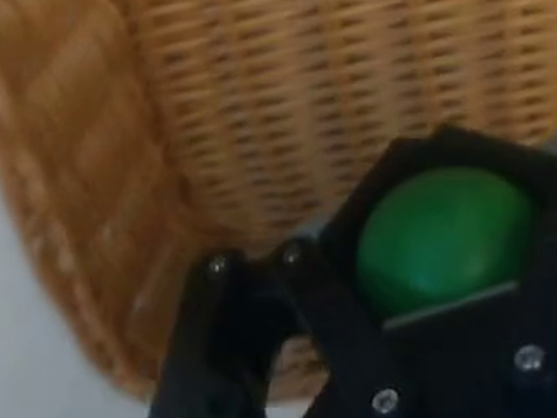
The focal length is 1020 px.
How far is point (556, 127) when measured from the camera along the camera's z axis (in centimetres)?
30.6

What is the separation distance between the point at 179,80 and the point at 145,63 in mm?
11

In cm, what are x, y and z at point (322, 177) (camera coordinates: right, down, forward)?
(1.4, -1.0, 32.2)

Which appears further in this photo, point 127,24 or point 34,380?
point 34,380

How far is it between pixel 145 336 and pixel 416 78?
4.43 inches

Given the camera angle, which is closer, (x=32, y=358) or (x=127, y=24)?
(x=127, y=24)

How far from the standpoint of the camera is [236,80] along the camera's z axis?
1.013 ft

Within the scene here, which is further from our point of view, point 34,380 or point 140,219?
point 34,380

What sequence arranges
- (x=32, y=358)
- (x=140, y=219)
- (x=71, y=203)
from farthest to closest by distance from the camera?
(x=32, y=358)
(x=140, y=219)
(x=71, y=203)

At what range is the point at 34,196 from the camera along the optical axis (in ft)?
0.910

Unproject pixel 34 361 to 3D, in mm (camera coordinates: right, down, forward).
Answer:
(-92, 57, 386)

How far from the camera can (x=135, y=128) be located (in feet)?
1.018

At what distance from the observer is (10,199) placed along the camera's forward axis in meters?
0.278

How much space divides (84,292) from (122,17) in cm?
8.0

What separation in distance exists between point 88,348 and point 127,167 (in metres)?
0.055

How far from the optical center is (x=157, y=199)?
32.1 cm

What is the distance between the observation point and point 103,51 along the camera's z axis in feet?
0.973

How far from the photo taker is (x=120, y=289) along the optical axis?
30.6 centimetres

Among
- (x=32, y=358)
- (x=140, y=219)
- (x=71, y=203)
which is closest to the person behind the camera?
(x=71, y=203)

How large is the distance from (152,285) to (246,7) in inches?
3.48

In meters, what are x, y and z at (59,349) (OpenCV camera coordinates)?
(-0.082, 0.053, 0.382)

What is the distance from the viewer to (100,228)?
29.7cm

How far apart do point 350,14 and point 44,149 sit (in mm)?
94
